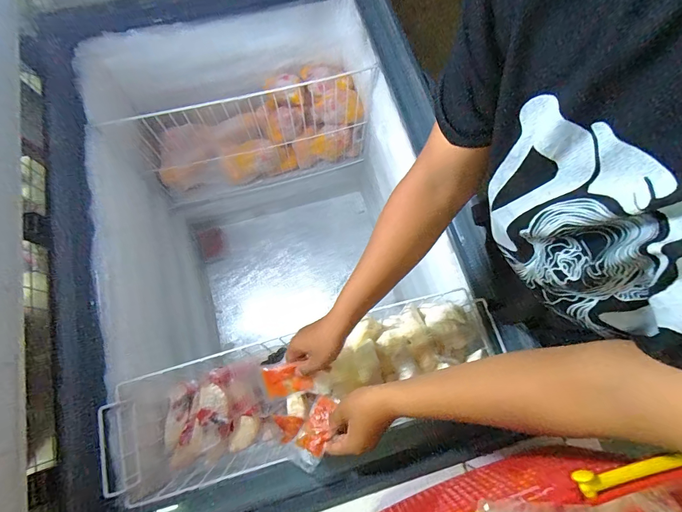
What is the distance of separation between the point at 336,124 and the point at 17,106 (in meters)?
0.84

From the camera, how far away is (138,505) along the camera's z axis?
0.55 meters

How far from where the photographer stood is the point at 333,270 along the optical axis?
4.566 feet

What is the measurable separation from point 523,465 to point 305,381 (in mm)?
333

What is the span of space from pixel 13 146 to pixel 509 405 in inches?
50.75

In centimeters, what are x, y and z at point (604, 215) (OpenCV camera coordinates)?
(18.7, -2.9, 23.7)

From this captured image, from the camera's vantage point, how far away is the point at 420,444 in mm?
545

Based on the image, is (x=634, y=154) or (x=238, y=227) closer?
(x=634, y=154)

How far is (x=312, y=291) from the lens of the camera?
4.519 feet

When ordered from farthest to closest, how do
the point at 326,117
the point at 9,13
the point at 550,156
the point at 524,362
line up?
1. the point at 326,117
2. the point at 9,13
3. the point at 524,362
4. the point at 550,156

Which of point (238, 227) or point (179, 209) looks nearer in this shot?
point (179, 209)

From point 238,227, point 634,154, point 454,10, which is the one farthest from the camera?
point 238,227

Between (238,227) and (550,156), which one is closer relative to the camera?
(550,156)

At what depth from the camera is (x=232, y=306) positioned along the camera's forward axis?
1.35 metres

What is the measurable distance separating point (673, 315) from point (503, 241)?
0.658ft

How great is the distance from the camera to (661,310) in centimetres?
22.7

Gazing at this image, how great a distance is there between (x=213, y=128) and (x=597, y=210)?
1.14m

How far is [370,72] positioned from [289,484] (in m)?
0.91

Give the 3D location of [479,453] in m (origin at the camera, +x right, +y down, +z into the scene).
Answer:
(0.207, 0.294, 0.499)

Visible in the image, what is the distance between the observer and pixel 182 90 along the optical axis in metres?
1.03

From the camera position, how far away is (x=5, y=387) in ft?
3.07

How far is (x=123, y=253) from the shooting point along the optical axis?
117.4 cm

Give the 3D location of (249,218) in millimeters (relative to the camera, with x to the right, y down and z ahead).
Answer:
(-394, -160, 1442)
